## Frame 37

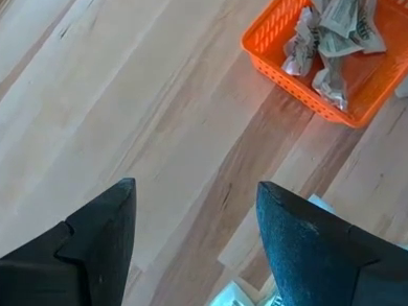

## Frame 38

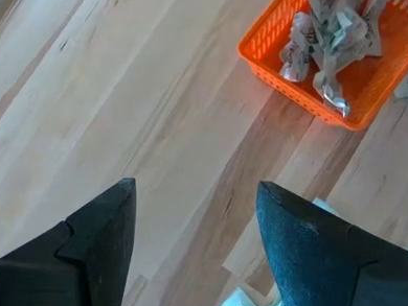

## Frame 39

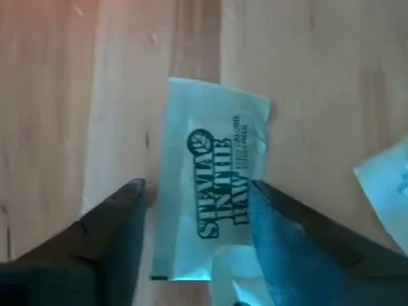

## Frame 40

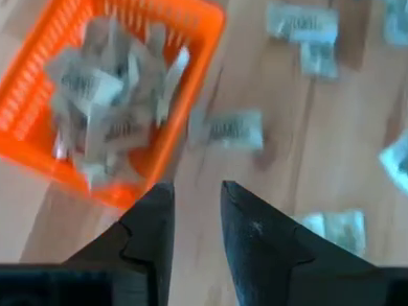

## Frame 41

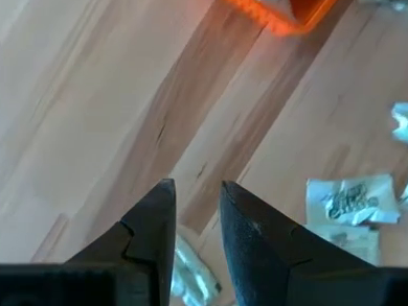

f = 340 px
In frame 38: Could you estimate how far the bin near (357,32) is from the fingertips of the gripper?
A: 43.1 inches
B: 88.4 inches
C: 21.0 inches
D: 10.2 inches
D
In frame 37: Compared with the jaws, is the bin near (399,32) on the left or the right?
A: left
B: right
B
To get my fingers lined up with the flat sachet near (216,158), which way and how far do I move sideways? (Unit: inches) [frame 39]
0.2 inches right
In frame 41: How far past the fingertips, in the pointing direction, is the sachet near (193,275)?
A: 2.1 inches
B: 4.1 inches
B
